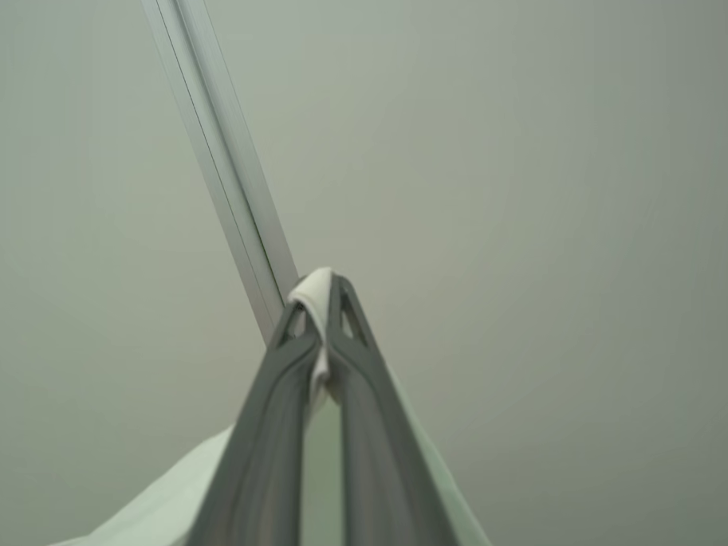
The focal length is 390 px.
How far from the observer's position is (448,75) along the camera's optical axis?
1.349 feet

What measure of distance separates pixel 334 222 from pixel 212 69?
22.4cm

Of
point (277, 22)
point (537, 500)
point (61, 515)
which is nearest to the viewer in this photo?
point (277, 22)

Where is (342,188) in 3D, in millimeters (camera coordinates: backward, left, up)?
(-446, 25, 98)

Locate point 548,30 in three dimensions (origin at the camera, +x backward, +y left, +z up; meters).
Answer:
(-0.394, -0.183, 0.241)

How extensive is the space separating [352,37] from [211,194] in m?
0.239

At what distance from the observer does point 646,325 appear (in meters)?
0.435

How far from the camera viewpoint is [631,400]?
45.1 cm

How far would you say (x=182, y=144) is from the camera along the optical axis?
45.0 centimetres

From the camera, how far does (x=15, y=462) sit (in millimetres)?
577

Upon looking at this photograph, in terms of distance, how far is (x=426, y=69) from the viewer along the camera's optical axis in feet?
1.352

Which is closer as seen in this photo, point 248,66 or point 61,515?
point 248,66

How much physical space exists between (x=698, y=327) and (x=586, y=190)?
18.6cm

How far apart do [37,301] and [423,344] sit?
54.4cm

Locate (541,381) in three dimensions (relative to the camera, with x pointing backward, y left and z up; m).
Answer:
(-0.459, -0.199, -0.122)

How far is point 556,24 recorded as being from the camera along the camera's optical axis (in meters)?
0.392

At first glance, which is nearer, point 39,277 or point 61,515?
point 39,277

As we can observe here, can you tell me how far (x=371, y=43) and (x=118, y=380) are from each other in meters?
0.547

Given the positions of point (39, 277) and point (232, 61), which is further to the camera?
point (39, 277)

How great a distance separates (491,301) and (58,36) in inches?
24.04

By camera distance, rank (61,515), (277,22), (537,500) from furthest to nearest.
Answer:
(61,515), (537,500), (277,22)

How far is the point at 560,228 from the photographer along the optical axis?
427 mm

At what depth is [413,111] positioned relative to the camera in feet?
1.384
